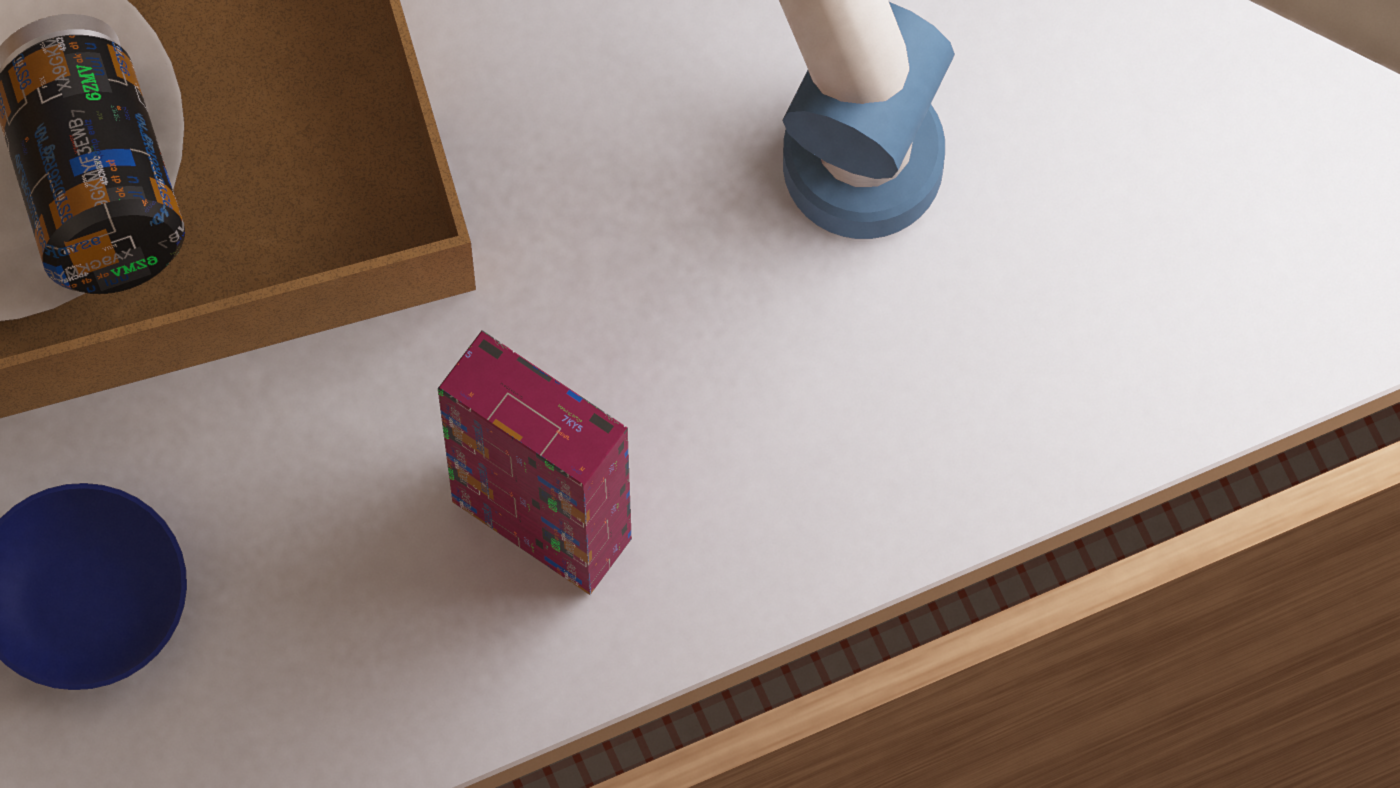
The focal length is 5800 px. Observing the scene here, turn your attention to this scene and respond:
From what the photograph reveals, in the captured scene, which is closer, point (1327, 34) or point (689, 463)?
point (1327, 34)

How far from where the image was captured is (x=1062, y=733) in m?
3.159

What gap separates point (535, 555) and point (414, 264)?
169mm

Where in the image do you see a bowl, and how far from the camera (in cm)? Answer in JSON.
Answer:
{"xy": [86, 586], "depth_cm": 311.3}

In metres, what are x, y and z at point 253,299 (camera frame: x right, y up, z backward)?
(-0.238, 0.050, -3.091)

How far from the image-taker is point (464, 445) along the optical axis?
3.015 meters

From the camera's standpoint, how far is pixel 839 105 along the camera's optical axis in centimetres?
304.6

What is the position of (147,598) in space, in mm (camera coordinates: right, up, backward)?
(-296, -110, -3109)

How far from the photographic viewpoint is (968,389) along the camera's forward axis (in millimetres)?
3154

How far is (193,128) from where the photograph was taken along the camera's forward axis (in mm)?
3199

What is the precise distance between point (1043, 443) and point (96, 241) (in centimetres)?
52.2

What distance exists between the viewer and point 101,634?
10.185ft

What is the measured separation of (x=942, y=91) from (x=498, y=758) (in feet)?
1.481

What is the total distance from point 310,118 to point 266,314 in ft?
0.461

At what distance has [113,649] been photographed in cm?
310.0

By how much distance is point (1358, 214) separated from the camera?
10.454 ft

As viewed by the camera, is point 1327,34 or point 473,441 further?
point 473,441
